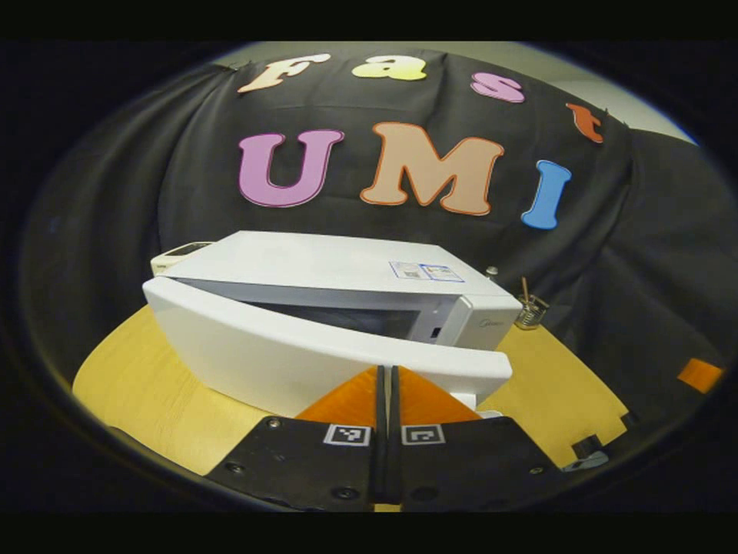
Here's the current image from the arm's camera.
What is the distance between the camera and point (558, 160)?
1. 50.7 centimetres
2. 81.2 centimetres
1
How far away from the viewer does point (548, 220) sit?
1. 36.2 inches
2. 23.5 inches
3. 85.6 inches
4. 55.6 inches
2
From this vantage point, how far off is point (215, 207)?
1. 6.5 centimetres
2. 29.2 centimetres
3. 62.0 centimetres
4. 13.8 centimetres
3
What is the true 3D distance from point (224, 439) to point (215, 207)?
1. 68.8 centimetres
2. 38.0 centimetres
1
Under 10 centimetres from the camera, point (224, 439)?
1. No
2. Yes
1
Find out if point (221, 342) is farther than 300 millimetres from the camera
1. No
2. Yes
1
